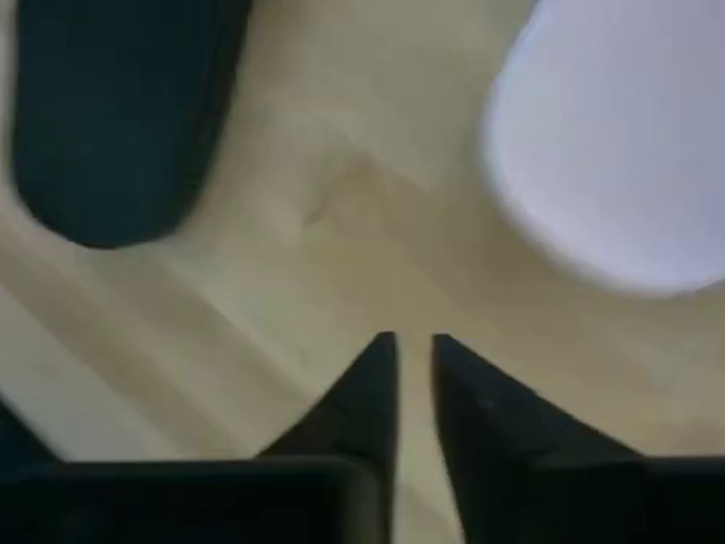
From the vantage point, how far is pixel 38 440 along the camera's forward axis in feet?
0.92

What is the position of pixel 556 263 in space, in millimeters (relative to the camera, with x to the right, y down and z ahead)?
(60, -3, 151)

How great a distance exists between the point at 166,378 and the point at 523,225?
0.17 meters

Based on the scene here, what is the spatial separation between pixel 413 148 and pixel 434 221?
25 mm

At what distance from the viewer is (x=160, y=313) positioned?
0.22 metres

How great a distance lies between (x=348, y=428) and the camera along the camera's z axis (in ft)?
0.21

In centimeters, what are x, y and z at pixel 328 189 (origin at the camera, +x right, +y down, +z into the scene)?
(-1.2, -2.9, 17.6)

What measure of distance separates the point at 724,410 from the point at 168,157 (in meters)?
0.19

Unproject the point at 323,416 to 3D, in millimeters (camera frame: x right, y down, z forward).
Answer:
(-5, 20, 69)

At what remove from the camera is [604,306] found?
5.84 inches

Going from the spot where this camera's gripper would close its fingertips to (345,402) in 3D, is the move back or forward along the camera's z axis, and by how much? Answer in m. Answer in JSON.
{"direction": "back", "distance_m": 0.036}

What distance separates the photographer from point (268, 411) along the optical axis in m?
0.21

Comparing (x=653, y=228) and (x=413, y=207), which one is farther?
(x=413, y=207)

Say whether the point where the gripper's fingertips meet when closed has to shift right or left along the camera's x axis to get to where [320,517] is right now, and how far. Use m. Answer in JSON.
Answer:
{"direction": "left", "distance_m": 0.017}

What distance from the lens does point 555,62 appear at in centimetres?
13.9

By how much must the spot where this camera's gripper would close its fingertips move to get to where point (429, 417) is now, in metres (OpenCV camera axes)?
(0.010, 0.035, 0.071)

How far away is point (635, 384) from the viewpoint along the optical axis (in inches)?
5.91

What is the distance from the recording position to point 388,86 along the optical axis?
159 mm

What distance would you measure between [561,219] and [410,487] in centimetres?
11.6

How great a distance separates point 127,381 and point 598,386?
0.681 feet

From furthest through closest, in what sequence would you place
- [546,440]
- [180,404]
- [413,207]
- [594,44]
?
[180,404]
[413,207]
[594,44]
[546,440]

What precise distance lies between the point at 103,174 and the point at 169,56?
5.0 cm

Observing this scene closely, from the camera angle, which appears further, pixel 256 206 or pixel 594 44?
pixel 256 206

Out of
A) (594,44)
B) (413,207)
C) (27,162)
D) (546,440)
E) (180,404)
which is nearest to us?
(546,440)

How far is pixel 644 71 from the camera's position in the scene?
13.1 cm

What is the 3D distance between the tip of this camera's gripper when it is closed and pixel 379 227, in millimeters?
72

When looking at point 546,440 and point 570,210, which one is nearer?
point 546,440
